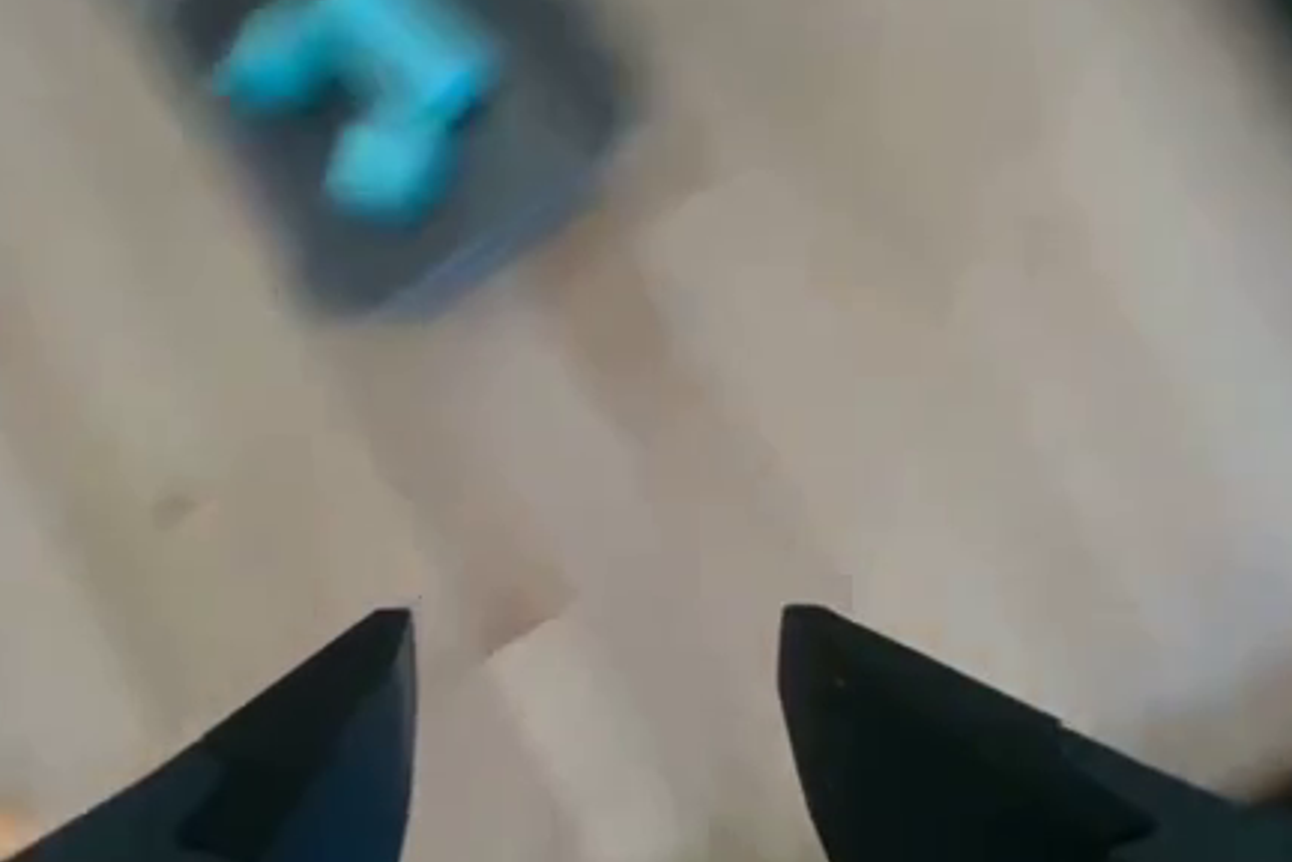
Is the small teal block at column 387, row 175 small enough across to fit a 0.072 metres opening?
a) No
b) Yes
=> b
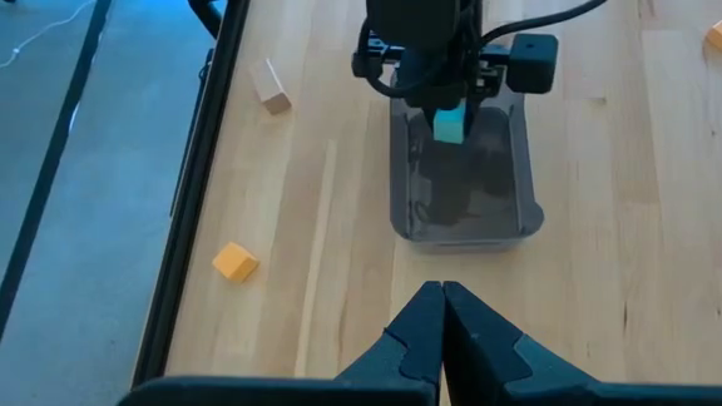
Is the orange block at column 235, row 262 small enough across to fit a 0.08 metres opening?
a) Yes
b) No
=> a
